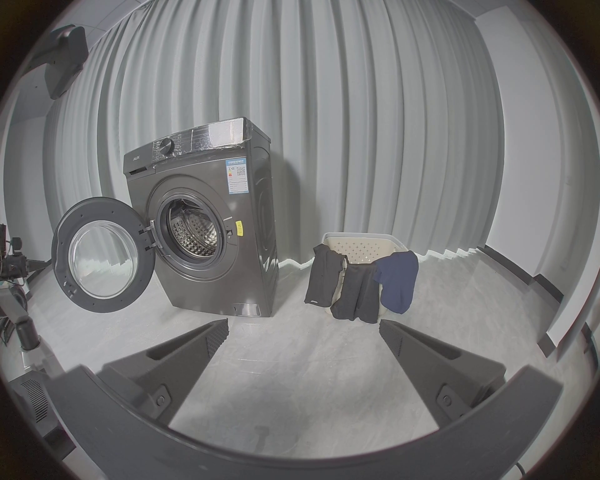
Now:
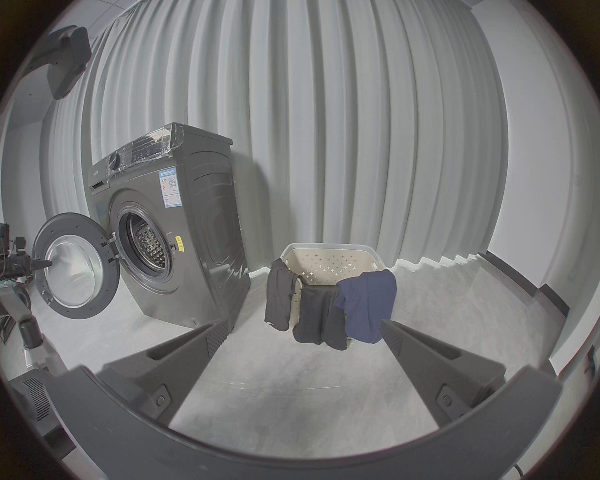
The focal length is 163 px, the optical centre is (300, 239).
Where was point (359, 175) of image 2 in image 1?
[377, 176]
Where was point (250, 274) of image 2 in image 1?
[279, 264]
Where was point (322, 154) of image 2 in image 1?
[346, 156]
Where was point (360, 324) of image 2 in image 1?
[393, 294]
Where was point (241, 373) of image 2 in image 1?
[287, 351]
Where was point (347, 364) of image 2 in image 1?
[378, 335]
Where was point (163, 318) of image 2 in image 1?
[197, 308]
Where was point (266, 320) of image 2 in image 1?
[307, 300]
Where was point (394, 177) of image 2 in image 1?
[406, 178]
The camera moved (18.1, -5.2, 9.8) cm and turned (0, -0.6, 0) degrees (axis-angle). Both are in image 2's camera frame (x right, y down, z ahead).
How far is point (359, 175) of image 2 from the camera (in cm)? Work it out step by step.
Match in image 1: (377, 176)
Lens distortion: too large to triangulate
Depth ≈ 91.2 cm
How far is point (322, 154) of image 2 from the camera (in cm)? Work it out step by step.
Match in image 1: (346, 156)
Lens distortion: too large to triangulate
Depth ≈ 85.1 cm
